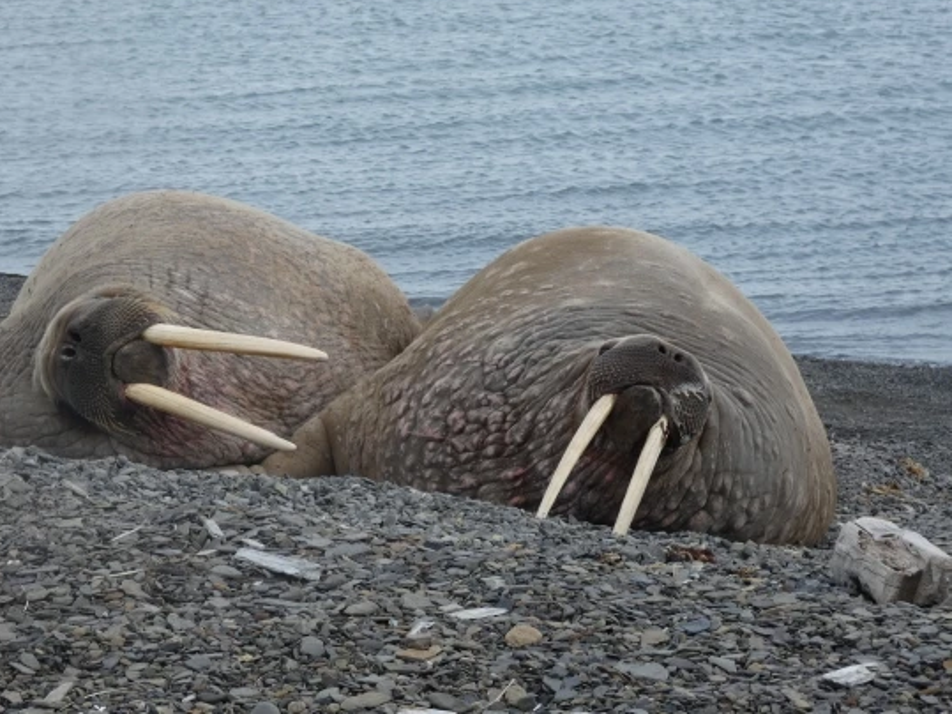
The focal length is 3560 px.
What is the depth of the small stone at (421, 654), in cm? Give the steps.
Edge pixels: (395, 655), (441, 651)
Physical size ~ 11.4 cm
Apparent size = sqrt((441 - 395)**2 + (655 - 651)**2) = 46 px
Distance = focal length * physical size / apparent size = 3560 * 11.4 / 46 = 882.3 cm
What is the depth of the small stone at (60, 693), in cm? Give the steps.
Edge pixels: (71, 680), (47, 706)
Physical size ~ 8.4 cm
Apparent size = sqrt((71 - 47)**2 + (706 - 680)**2) = 35 px
Distance = focal length * physical size / apparent size = 3560 * 8.4 / 35 = 854.4 cm
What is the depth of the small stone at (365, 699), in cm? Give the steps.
Edge pixels: (340, 705), (391, 695)
Physical size ~ 12.1 cm
Apparent size = sqrt((391 - 340)**2 + (705 - 695)**2) = 52 px
Distance = focal length * physical size / apparent size = 3560 * 12.1 / 52 = 828.4 cm
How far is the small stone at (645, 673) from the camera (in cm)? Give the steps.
Edge pixels: (617, 670), (668, 670)
Physical size ~ 12.5 cm
Apparent size = 668 - 617 = 51 px
Distance = focal length * physical size / apparent size = 3560 * 12.5 / 51 = 872.5 cm
